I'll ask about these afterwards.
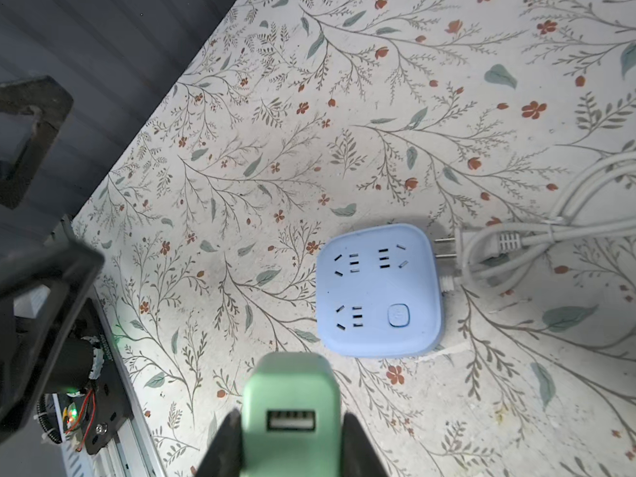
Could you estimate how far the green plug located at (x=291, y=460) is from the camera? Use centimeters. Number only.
7.9
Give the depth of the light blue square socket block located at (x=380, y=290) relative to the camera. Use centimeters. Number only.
26.1
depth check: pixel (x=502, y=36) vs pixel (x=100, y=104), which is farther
pixel (x=100, y=104)
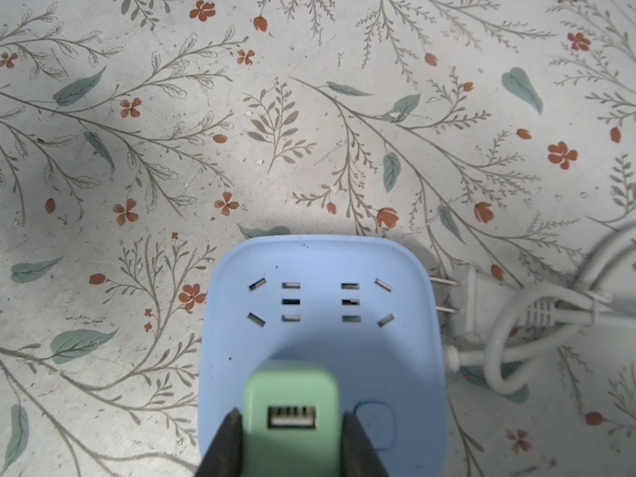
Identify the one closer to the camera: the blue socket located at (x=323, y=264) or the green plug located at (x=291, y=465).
green plug
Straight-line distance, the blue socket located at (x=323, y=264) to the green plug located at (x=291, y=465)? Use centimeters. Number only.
7.5
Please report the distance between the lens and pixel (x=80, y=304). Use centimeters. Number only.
15.5
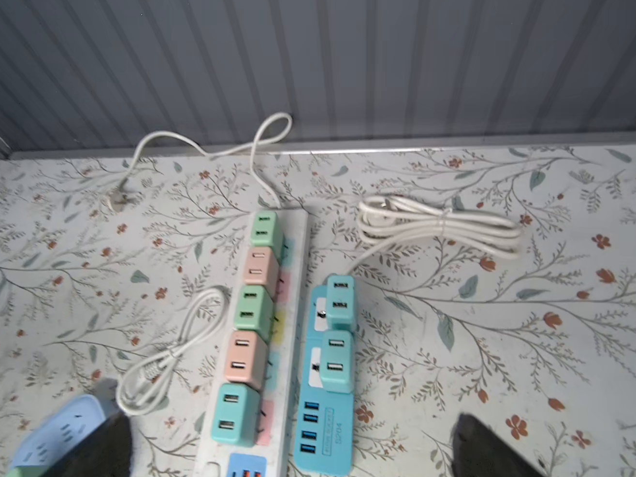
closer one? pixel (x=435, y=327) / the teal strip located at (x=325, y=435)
teal strip located at (x=325, y=435)
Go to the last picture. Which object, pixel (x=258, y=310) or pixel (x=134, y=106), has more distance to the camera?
pixel (x=134, y=106)
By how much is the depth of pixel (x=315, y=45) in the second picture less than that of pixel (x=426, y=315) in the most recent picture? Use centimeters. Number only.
14.0
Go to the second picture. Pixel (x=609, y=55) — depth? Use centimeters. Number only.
22.4
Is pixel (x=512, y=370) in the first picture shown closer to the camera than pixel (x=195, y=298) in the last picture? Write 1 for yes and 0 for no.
1
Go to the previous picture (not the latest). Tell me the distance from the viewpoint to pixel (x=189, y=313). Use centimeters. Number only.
15.9
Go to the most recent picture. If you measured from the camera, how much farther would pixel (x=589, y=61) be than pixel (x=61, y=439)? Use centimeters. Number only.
11.2
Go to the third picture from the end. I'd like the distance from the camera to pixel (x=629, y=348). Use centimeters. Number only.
21.7
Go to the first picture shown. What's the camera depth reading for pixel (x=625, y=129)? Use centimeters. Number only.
26.0
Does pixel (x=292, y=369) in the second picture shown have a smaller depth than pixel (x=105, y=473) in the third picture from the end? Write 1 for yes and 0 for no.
1
